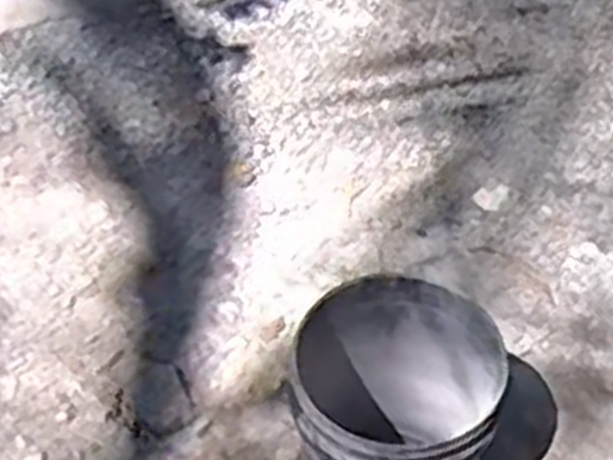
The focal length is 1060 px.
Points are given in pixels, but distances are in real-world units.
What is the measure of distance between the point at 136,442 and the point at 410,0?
142.2 cm

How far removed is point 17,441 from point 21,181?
0.625 meters

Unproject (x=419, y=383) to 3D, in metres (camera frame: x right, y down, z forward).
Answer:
(0.177, 0.242, 1.664)

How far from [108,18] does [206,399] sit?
1.098m

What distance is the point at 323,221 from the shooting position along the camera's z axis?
2.165 meters

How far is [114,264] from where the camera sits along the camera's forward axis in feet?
6.810

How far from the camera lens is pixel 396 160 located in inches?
90.35

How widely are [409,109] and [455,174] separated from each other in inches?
9.39

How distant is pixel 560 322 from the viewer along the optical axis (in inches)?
79.22

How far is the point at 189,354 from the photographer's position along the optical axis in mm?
1938

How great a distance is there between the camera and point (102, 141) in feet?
7.616

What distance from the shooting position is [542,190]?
2254 millimetres

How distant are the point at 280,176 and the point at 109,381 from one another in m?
0.594

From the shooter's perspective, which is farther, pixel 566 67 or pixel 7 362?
pixel 566 67

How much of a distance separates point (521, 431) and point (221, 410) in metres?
0.522

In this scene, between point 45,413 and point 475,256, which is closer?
point 45,413

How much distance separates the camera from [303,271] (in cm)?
206.0

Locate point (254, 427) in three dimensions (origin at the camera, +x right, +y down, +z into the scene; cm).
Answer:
(-8.7, 33.7, 184.1)

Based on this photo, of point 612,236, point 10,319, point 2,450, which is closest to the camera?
point 2,450

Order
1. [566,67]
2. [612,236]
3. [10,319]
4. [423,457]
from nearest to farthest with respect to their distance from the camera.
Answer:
[423,457] → [10,319] → [612,236] → [566,67]

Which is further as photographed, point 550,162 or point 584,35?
point 584,35

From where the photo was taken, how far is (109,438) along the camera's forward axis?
5.955ft

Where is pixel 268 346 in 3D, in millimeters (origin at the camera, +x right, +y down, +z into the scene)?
(-67, 210, 1948)
